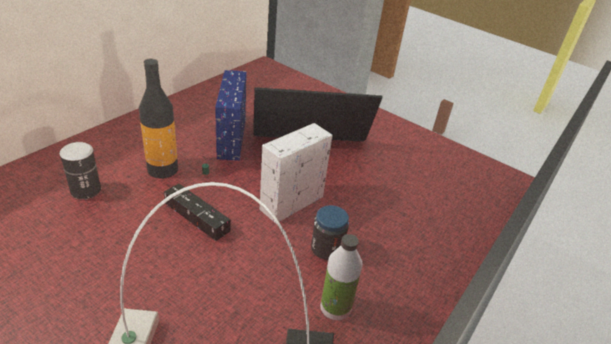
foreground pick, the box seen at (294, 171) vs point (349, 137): box seen at (294, 171)
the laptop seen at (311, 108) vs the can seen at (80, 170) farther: laptop
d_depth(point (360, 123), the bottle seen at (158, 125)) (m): 0.230
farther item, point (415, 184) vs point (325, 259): point (415, 184)
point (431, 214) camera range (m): 1.221
